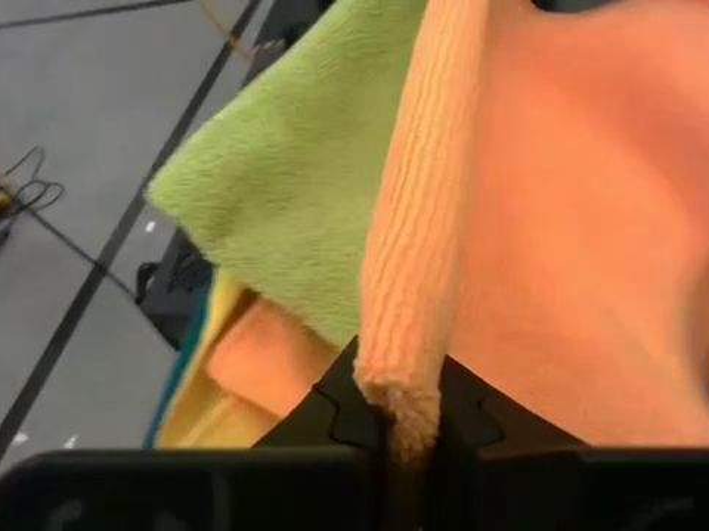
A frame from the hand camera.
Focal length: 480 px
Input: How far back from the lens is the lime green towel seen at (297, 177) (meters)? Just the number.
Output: 0.163
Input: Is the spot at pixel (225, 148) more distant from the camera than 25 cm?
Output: nope
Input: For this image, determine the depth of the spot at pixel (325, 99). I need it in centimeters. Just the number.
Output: 16.7
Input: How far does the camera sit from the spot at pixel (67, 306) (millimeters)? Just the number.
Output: 1271
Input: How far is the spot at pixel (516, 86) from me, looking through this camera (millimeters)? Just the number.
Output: 154
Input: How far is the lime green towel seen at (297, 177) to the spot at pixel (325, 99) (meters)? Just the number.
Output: 0.030
